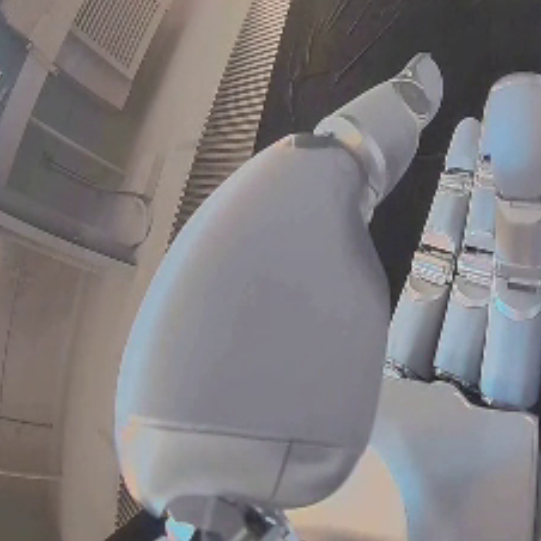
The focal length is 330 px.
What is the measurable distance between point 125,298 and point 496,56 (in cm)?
181.8

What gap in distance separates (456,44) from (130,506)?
72.39 inches

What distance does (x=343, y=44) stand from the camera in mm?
1028

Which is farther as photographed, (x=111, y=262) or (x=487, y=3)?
(x=111, y=262)

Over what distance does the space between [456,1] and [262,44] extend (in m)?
0.936

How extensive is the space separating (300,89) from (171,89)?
3.860 ft

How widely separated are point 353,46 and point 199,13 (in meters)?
1.546

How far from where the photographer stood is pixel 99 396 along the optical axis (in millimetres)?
1629

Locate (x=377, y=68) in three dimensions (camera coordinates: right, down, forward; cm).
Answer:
(32.3, -51.4, 91.0)

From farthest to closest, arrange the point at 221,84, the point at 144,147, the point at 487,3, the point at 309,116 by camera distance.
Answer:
the point at 144,147 > the point at 221,84 > the point at 309,116 > the point at 487,3

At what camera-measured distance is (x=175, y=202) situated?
1744 mm

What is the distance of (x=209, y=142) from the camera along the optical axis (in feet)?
5.137

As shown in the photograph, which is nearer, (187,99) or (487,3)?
(487,3)

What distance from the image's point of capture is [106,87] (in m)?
1.845

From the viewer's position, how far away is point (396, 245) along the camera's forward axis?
0.815 metres

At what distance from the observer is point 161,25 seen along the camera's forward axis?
200.5 cm

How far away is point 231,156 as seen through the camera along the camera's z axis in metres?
1.400

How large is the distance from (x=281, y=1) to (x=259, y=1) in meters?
0.191

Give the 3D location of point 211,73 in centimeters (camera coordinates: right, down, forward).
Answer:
(-38.4, -90.0, 179.4)

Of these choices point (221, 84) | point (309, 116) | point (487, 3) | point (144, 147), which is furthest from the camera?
point (144, 147)

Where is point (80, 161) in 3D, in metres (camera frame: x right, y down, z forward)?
(-1.161, -0.451, 1.800)

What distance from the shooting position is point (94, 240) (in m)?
1.703

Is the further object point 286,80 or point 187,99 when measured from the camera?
point 187,99
